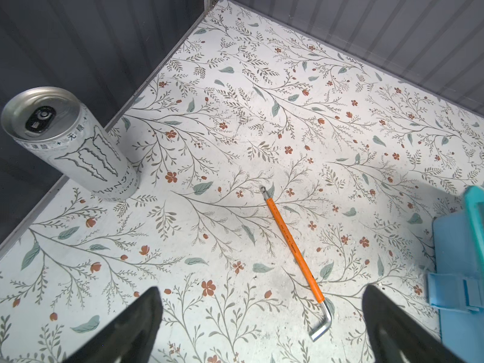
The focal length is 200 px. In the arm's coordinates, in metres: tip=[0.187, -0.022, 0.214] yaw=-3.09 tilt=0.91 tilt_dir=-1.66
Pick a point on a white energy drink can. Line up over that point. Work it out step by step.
White energy drink can: at (74, 141)
Where the gripper would land: (233, 289)
Offset right in the picture ≈ -0.151 m
Offset up in the picture ≈ 0.114 m
Picture right, in the arm's axes = (cos(yaw), sin(yaw)) = (cos(-3.09), sin(-3.09)) = (-0.999, -0.052)
Picture up, in the arm's axes = (-sin(yaw), cos(yaw)) = (0.052, -0.999)
Move = offset right × picture right + offset up × picture up = -0.151 × (-0.999, -0.052) + 0.114 × (0.052, -0.999) = (0.157, -0.106) m
Goal = tip + move = (0.187, -0.022) + (0.157, -0.106) = (0.344, -0.128) m
Length of the move = √(0.157² + (-0.106)²) = 0.189 m
Lined up to begin with (within 0.02 m)? 0.189 ≥ 0.02, so no
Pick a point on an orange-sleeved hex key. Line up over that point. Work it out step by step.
Orange-sleeved hex key: at (295, 248)
Where the gripper would land: (233, 289)
Offset right in the picture ≈ 0.090 m
Offset up in the picture ≈ 0.049 m
Picture right, in the arm's axes = (cos(yaw), sin(yaw)) = (cos(-3.09), sin(-3.09)) = (-0.999, -0.052)
Picture up, in the arm's axes = (-sin(yaw), cos(yaw)) = (0.052, -0.999)
Move = offset right × picture right + offset up × picture up = 0.090 × (-0.999, -0.052) + 0.049 × (0.052, -0.999) = (-0.087, -0.054) m
Goal = tip + move = (0.187, -0.022) + (-0.087, -0.054) = (0.100, -0.076) m
Length of the move = √((-0.087)² + (-0.054)²) = 0.102 m
Lined up to begin with (within 0.02 m)? 0.102 ≥ 0.02, so no
